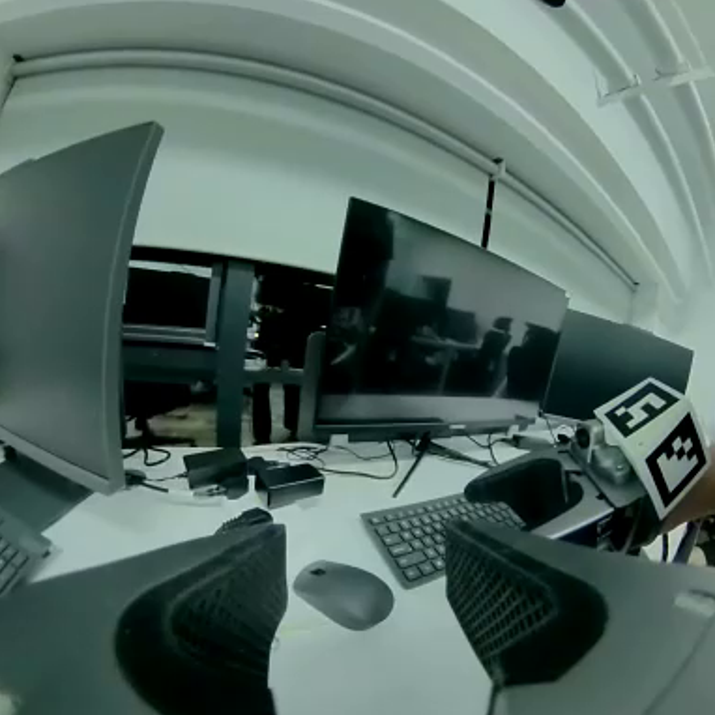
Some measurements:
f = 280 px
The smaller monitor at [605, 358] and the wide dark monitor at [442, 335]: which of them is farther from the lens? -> smaller monitor
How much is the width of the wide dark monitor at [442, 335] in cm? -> 36.2
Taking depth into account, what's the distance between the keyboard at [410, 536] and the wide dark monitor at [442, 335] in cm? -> 33.7
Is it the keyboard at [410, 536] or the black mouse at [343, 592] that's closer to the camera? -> black mouse
